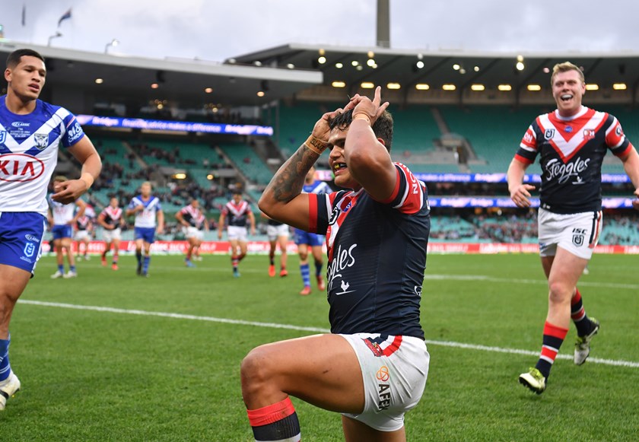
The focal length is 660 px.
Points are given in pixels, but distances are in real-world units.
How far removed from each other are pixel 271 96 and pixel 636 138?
30.7m

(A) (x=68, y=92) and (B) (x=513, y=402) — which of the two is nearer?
(B) (x=513, y=402)

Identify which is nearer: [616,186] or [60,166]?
[60,166]

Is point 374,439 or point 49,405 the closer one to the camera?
point 374,439

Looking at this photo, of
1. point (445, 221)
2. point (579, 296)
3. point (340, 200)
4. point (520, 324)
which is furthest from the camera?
point (445, 221)

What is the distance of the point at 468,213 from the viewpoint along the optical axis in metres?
55.7

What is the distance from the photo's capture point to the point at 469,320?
353 inches

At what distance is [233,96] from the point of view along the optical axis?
50094 millimetres

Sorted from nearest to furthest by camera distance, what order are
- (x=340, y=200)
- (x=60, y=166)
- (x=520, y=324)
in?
(x=340, y=200)
(x=520, y=324)
(x=60, y=166)

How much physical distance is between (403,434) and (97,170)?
3334 millimetres

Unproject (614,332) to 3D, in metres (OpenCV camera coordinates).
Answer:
(3.57, 1.35, 7.95)

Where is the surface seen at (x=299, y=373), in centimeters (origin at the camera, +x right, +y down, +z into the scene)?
(-7, 56, 240)

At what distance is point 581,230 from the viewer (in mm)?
5469

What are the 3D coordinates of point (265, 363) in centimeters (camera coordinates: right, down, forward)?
(-20, 51, 237)

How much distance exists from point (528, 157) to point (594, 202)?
0.71m

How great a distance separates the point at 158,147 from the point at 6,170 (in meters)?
45.3

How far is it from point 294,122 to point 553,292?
2036 inches

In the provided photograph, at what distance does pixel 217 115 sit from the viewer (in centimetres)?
5053

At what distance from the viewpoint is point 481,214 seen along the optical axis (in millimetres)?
56656

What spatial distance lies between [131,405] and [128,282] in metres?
10.8

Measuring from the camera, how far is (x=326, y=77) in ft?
180

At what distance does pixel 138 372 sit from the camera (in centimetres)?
566

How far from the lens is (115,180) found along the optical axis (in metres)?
42.7
